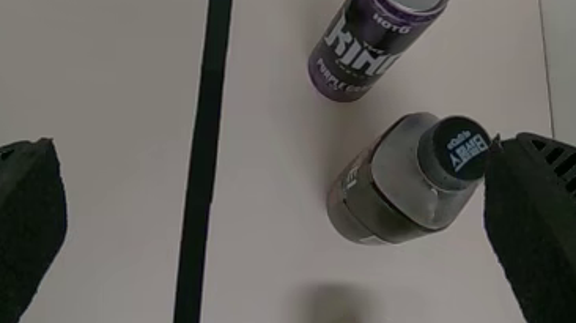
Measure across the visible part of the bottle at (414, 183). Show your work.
Physical span ≈ 6.7 cm
Edge pixels: (375, 141), (451, 223)
Span in the image = √((451 - 375)² + (223 - 141)²) = 112 px
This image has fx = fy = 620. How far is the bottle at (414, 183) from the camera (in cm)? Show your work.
Depth = focal length · physical span / span in the image = 620 · 6.7 / 112 = 37.1 cm
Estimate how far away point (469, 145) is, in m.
0.345
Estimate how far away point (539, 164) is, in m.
0.101
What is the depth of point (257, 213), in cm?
46.8
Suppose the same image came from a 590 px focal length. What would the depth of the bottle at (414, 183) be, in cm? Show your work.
Depth = focal length · physical span / span in the image = 590 · 6.7 / 112 = 35.3 cm
